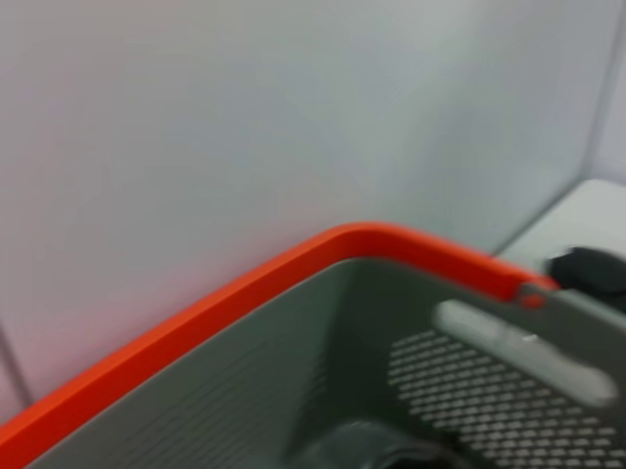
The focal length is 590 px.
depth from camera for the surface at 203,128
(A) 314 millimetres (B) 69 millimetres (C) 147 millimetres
(A) 314 millimetres
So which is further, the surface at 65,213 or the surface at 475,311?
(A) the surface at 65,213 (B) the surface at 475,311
(B) the surface at 475,311
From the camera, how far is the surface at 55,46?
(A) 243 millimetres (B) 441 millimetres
(A) 243 millimetres
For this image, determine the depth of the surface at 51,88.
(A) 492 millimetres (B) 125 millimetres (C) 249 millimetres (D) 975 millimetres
(C) 249 millimetres
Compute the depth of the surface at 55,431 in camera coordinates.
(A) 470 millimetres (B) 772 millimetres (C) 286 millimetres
(C) 286 millimetres
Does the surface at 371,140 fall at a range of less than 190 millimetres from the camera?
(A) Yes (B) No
(B) No
